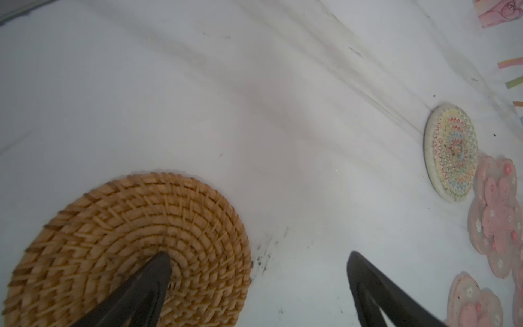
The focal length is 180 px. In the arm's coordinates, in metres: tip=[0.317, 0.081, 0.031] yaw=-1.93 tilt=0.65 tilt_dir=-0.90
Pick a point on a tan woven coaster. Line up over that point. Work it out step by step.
Tan woven coaster: pixel (113, 226)
Spot straight below the gripper: (243, 248)
Gap right in the image ≈ -0.068 m
Gap up in the image ≈ 0.019 m
Image right, in the arm's axes = (cos(yaw), sin(yaw)) = (cos(-1.93), sin(-1.93)) = (-0.352, -0.936)
Image up, in the arm's axes = (-sin(yaw), cos(yaw)) = (0.936, -0.352)
Move = gap right * image right + gap up * image up = -0.068 * (-0.352, -0.936) + 0.019 * (0.936, -0.352) = (0.042, 0.057) m
New position = tip + move = (0.317, 0.081) + (0.042, 0.057) = (0.359, 0.138) m
Distance to move = sqrt(0.042^2 + 0.057^2) = 0.071 m
Lined up already (within 0.02 m)? 0.071 >= 0.02, so no
